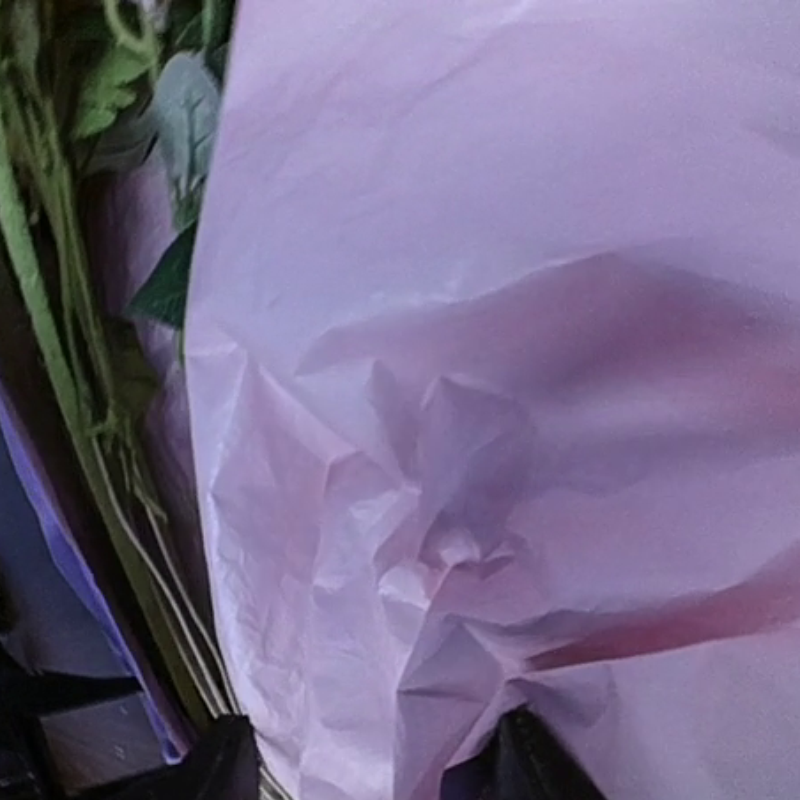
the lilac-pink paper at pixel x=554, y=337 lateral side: right
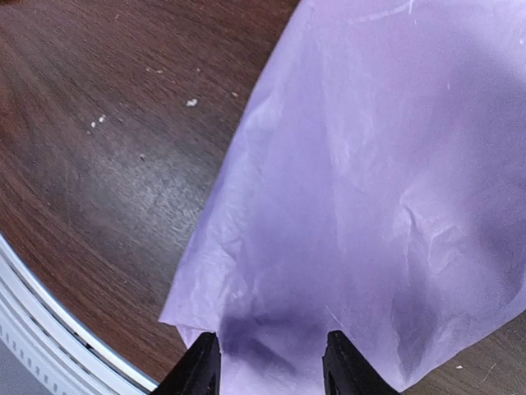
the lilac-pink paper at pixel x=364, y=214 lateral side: right
